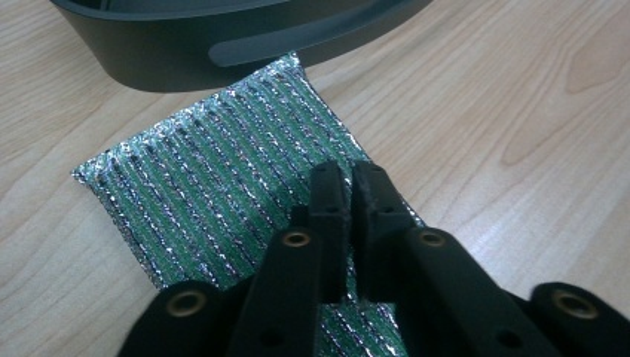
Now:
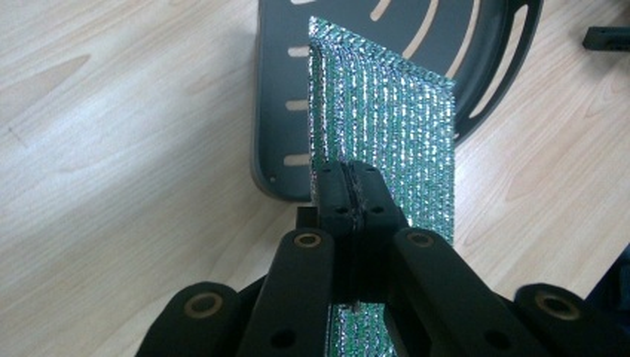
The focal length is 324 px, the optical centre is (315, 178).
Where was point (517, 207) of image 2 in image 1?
[593, 105]
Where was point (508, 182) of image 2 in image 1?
[563, 67]
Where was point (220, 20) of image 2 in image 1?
out of view
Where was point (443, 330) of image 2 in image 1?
on the gripper
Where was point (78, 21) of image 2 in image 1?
out of view
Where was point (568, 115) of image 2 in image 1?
out of view
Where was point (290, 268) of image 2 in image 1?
on the gripper
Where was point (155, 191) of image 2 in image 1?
out of view
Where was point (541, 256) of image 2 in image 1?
out of view
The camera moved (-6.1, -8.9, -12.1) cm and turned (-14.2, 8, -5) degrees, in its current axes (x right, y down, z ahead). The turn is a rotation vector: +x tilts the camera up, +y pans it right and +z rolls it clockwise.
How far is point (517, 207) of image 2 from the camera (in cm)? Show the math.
In image 1: (593, 105)
Lens distortion: small
Without the rotation = (593, 105) rotated by (14.2, -8, 5) degrees = (548, 50)
Parallax in y = 50 - 207 = -157 px
Pixels from centre = 50 - 178 = -128 px
Depth = (focal length × move down - pixels from centre × move ahead) / parallax = (324 × (-8.9) - (-128) × (-12.1)) / (-157) = (-2883.6 - 1548.8) / (-157) = -4432.4 / (-157) = 28.2 cm
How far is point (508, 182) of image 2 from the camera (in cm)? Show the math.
In image 1: (563, 67)
Lens distortion: small
Without the rotation = (563, 67) rotated by (14.2, -8, 5) degrees = (532, 5)
Parallax in y = 5 - 182 = -177 px
Pixels from centre = 5 - 178 = -173 px
Depth = (focal length × move down - pixels from centre × move ahead) / parallax = (324 × (-8.9) - (-173) × (-12.1)) / (-177) = (-2883.6 - 2093.3) / (-177) = -4976.9 / (-177) = 28.1 cm
